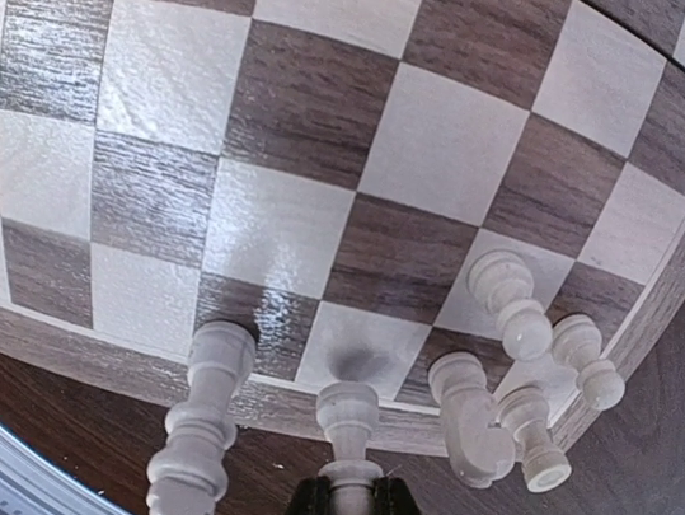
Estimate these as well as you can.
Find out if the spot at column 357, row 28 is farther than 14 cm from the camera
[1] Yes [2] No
[2] No
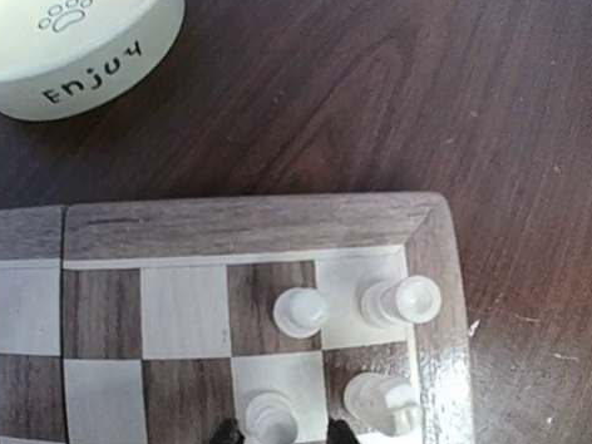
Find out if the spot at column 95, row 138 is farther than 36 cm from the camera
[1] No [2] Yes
[1] No
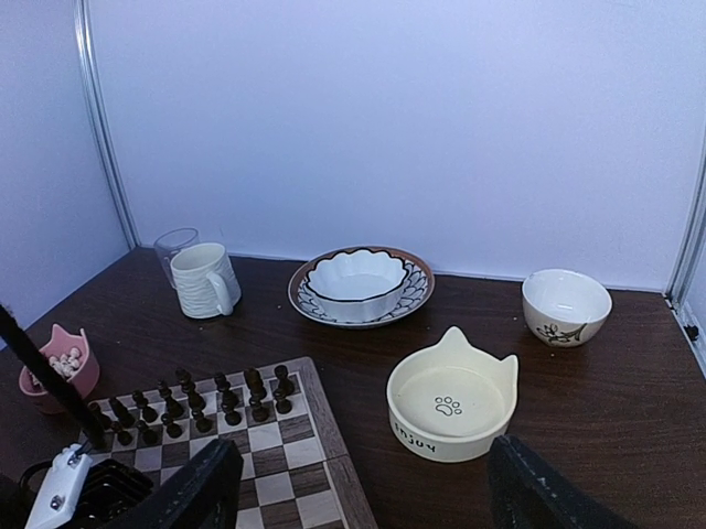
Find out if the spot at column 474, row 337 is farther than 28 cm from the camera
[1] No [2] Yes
[2] Yes
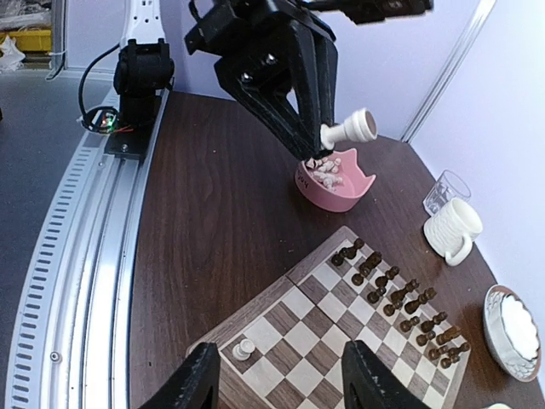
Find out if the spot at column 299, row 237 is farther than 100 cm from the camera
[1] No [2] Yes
[1] No
